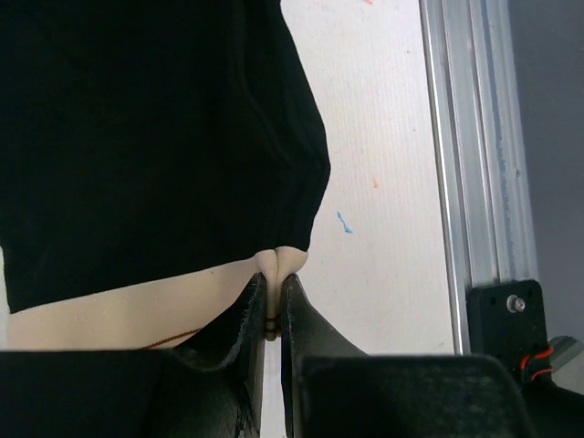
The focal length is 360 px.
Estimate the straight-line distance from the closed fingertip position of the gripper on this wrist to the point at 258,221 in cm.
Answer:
5.1

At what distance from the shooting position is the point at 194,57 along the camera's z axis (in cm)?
19.5

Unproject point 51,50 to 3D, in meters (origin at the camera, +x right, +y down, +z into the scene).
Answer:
(-0.123, -0.085, 0.175)

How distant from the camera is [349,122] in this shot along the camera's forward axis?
0.236 meters

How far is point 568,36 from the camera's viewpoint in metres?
0.329

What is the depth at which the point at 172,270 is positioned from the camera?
184mm

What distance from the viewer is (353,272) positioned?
0.749ft

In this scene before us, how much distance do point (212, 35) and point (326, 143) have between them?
8.8 cm

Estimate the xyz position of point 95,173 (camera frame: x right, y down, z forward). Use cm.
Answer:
(-10.1, -2.4, 17.5)

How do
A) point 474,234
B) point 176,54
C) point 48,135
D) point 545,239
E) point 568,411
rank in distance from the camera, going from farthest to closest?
point 545,239
point 474,234
point 568,411
point 176,54
point 48,135

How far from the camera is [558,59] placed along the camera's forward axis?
320 millimetres

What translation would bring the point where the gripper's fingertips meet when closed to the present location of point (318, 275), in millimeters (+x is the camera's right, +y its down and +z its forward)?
(20, 8, 70)

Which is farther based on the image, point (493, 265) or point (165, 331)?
point (493, 265)

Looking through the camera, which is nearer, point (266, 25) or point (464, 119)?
point (266, 25)

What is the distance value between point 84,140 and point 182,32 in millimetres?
79

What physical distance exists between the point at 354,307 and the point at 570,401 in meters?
0.147

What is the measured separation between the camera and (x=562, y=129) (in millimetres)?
313

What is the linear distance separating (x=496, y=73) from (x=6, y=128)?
33.3 cm

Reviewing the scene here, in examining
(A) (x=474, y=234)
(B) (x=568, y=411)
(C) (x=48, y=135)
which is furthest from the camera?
(A) (x=474, y=234)

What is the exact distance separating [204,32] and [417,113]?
15.5 centimetres

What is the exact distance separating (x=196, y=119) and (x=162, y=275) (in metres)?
0.085

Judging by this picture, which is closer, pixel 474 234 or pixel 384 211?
pixel 384 211

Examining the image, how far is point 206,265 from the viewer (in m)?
0.186

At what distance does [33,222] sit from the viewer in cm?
16.7

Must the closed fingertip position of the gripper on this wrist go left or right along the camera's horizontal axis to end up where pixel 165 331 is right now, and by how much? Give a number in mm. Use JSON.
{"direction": "left", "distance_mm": 60}

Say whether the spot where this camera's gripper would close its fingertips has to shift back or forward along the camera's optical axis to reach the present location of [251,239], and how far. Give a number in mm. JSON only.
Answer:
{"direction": "forward", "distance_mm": 41}

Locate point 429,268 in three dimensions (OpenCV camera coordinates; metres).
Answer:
(0.093, 0.033, 0.252)
